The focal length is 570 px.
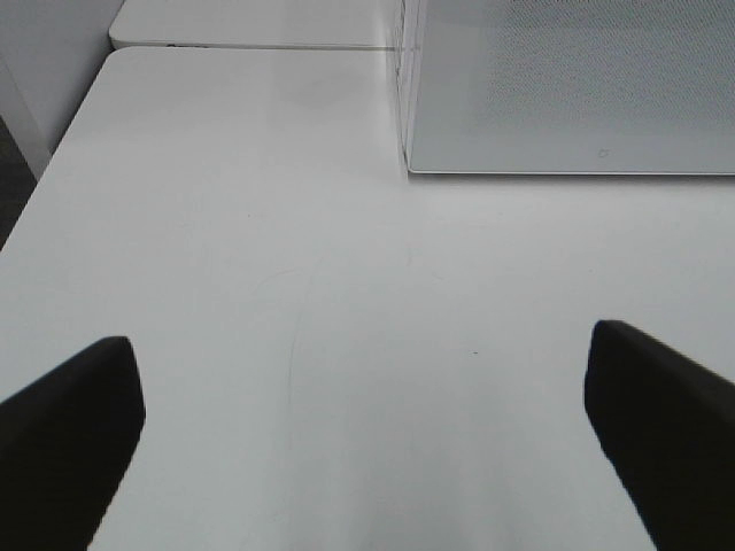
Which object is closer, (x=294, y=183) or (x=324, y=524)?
(x=324, y=524)

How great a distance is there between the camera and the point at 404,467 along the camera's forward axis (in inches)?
13.72

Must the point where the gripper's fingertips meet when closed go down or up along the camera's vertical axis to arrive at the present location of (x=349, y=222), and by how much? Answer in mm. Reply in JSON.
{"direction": "up", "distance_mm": 56}

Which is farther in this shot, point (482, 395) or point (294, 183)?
point (294, 183)

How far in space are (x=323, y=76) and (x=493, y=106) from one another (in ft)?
0.86

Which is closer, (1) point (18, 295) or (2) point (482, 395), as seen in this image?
(2) point (482, 395)

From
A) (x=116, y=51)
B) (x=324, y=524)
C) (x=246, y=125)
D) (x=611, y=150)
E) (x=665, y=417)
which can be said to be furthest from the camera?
(x=116, y=51)

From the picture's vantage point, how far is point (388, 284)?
44.7cm

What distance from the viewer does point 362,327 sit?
1.372 feet

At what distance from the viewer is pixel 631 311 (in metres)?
0.43

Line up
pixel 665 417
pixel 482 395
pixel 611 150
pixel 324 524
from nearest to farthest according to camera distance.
pixel 665 417
pixel 324 524
pixel 482 395
pixel 611 150

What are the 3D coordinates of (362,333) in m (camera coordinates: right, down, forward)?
(-0.002, 0.061, 0.415)

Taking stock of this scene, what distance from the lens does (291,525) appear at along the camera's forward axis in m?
0.33

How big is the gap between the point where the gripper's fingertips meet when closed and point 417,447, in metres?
0.26

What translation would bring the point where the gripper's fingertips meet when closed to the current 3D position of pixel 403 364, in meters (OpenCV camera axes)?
(0.027, 0.048, 0.277)

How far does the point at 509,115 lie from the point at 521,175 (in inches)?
3.24

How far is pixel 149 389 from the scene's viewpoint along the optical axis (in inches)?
15.07

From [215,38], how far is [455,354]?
528 mm

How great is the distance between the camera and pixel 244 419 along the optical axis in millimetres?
369

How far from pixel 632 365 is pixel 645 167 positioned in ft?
1.51

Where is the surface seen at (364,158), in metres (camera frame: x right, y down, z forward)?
(-0.001, -0.090, 0.554)

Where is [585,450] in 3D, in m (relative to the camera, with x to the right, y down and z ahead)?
(0.137, 0.125, 0.356)

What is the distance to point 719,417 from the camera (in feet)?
0.28

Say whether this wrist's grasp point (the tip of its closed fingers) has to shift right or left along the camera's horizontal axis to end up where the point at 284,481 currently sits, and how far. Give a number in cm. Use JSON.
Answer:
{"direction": "left", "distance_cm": 4.9}

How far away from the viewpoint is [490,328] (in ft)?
1.37

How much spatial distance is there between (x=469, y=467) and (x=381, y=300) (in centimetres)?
13.8

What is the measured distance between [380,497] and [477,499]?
0.06 meters
